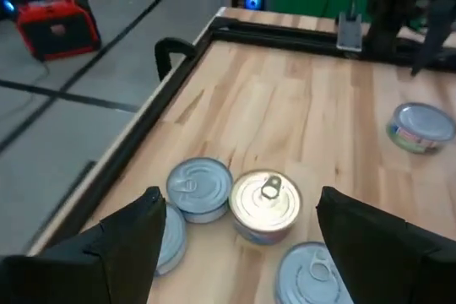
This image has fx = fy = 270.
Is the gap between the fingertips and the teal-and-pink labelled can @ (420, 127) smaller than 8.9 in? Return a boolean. false
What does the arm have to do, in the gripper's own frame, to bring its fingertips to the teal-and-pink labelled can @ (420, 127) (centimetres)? right: 30.0 cm / down: 4.6 cm / forward: 30.6 cm
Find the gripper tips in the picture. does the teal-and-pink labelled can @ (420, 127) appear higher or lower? higher
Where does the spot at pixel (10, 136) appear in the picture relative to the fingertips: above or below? above
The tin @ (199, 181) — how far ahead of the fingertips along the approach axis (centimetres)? ~23.1 cm
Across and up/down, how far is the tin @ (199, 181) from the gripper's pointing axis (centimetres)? left: 3.3 cm / down: 10.1 cm
